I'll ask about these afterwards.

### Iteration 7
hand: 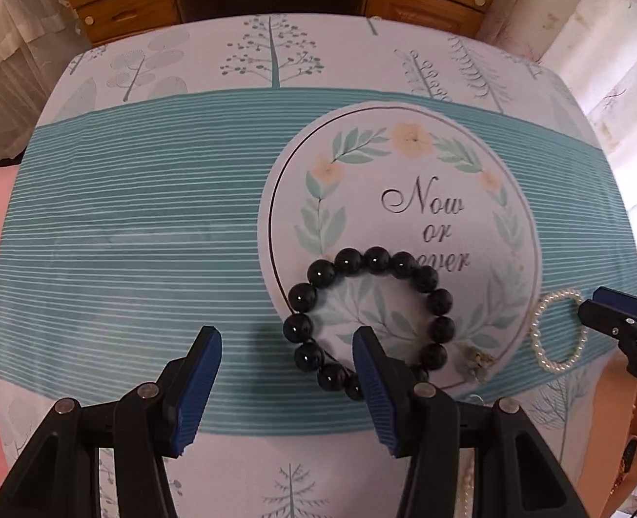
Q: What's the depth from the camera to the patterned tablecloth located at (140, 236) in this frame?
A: About 15.7 cm
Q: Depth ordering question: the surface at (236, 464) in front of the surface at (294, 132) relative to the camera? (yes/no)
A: Yes
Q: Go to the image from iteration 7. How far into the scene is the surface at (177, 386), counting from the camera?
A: About 7.6 cm
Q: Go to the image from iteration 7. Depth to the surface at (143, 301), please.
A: About 14.8 cm

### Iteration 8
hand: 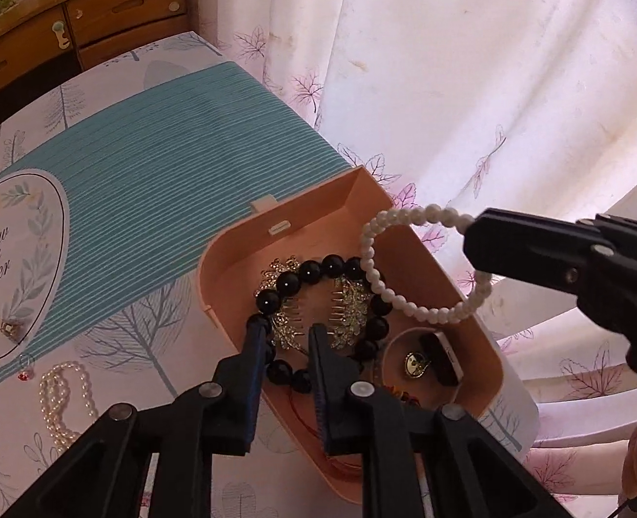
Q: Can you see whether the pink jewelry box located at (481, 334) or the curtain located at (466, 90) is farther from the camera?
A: The curtain
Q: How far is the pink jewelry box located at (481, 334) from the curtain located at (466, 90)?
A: About 23.1 cm
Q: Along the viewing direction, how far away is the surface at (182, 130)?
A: About 24.0 cm
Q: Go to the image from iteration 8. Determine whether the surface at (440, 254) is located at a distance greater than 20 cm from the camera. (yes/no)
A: Yes
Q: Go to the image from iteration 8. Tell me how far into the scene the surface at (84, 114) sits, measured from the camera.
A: About 22.8 cm
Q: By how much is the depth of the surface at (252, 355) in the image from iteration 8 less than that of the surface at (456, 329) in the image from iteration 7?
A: 6.6 cm
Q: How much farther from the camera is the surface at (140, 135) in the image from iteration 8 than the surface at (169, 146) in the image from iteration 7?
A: 5.4 cm
